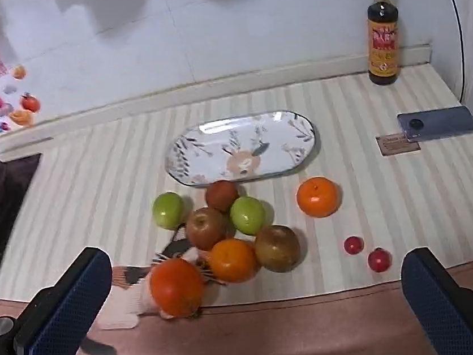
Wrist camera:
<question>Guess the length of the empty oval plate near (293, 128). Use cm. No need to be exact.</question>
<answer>28 centimeters.</answer>
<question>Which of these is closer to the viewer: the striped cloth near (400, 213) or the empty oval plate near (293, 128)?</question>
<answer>The striped cloth.</answer>
